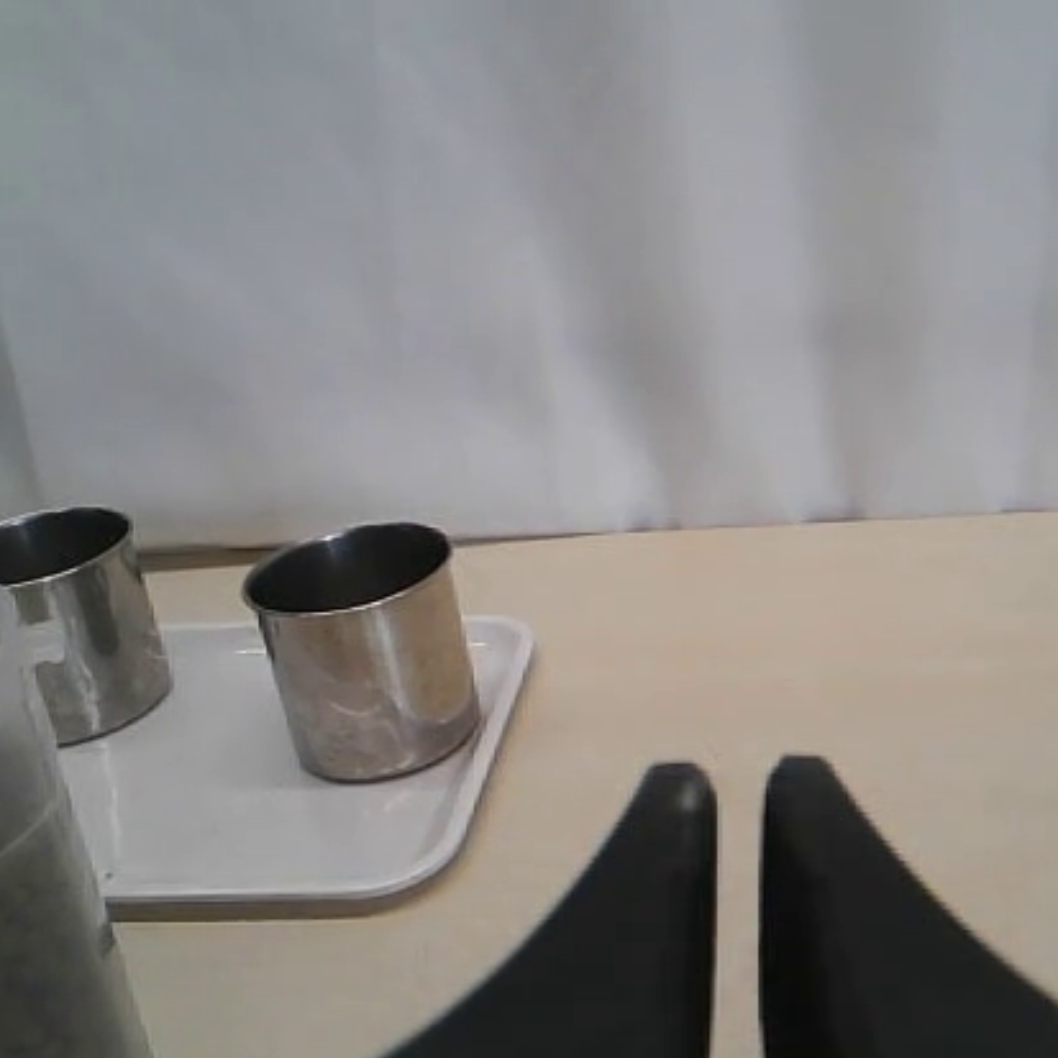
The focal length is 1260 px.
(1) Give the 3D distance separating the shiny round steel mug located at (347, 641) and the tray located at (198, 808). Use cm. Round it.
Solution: roughly 9 cm
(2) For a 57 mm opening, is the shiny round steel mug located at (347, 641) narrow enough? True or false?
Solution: false
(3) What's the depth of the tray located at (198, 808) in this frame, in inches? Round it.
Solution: roughly 20 in
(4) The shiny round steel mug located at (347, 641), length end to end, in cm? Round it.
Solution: roughly 11 cm
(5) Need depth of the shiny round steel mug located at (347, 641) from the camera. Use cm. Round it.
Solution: roughly 49 cm
